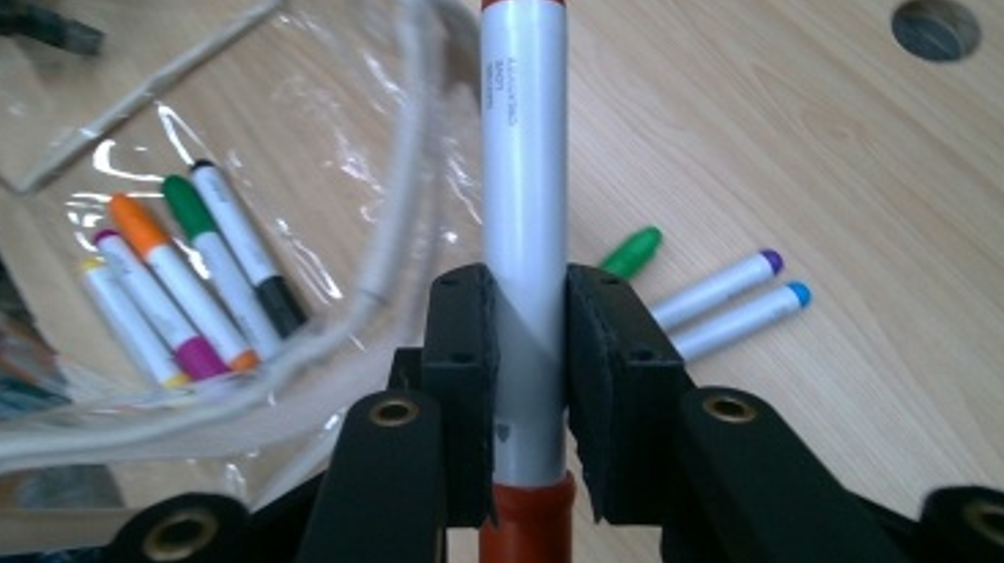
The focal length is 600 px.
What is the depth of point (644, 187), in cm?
32.8
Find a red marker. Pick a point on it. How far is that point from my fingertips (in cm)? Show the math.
Where the fingertips would meet: pixel (522, 305), depth ≈ 11.2 cm
Red marker: pixel (526, 547), depth ≈ 9.6 cm
Forward = object depth - fingertip depth = 9.6 - 11.2 = -1.6 cm
Right of the fingertips ≈ 0.0 cm
Down from the fingertips ≈ 3.9 cm
Straight-line distance = √(forward² + right² + down²) = √((-1.6)² + 0.0² + 3.9²) = 4.2 cm
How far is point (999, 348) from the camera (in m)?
0.288
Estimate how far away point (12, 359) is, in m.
0.338
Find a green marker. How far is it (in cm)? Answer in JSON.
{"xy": [627, 261], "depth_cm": 29.7}
